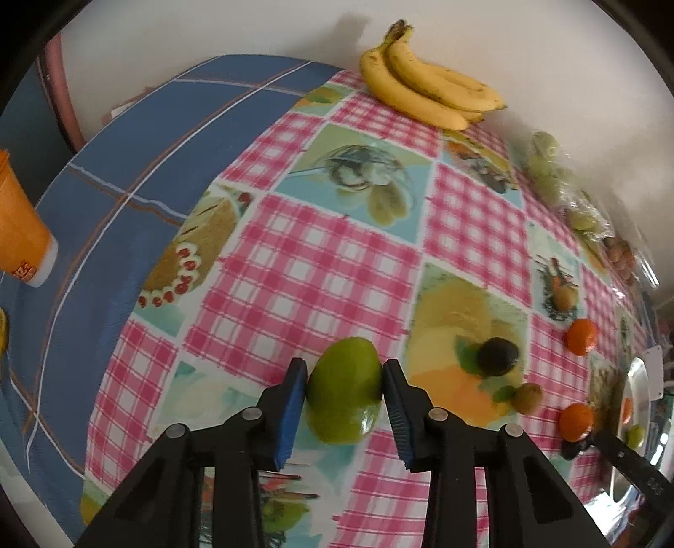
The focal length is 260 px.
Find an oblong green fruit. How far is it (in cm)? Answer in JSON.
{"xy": [345, 381], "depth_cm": 10.0}
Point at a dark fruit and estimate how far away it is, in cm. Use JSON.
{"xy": [497, 354], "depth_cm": 14.5}
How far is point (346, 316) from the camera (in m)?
0.157
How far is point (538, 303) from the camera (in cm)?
19.5
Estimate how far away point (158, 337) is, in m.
0.129
